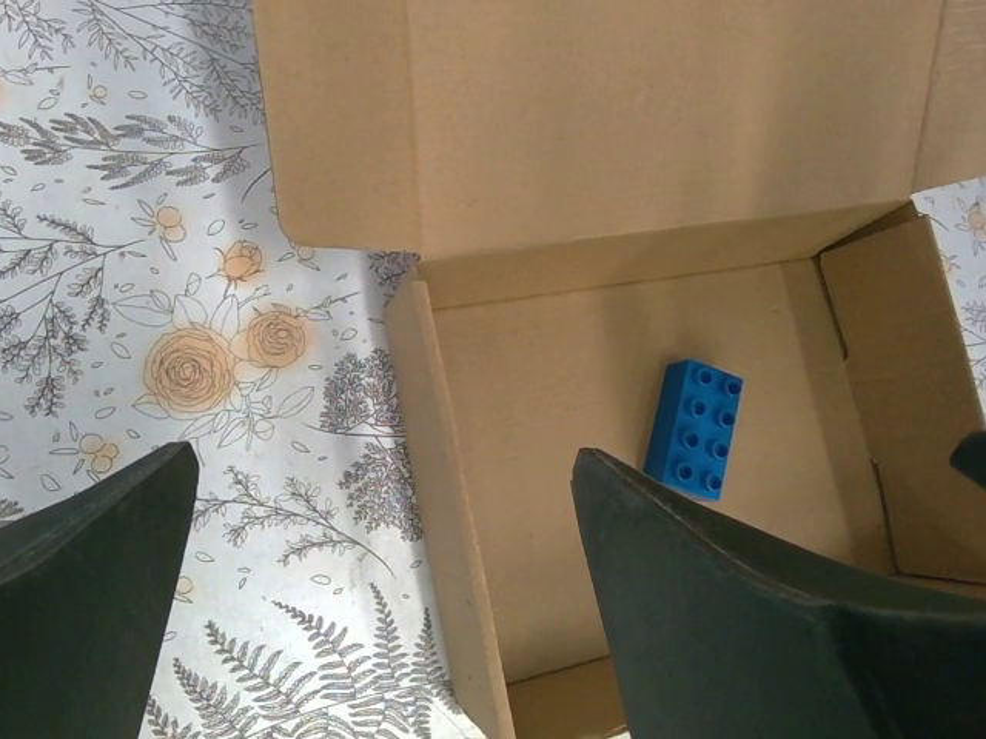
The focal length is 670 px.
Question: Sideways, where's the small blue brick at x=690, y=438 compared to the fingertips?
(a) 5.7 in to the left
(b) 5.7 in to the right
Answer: b

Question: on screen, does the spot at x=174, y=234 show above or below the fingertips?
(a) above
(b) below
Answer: a

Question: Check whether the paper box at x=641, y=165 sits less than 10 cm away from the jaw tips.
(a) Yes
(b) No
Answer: b

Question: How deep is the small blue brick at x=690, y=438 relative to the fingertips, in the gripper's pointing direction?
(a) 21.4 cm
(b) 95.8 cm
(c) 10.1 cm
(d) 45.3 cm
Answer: c

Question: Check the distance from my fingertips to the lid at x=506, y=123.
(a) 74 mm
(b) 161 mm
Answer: b

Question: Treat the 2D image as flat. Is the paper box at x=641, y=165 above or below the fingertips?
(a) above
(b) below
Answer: a

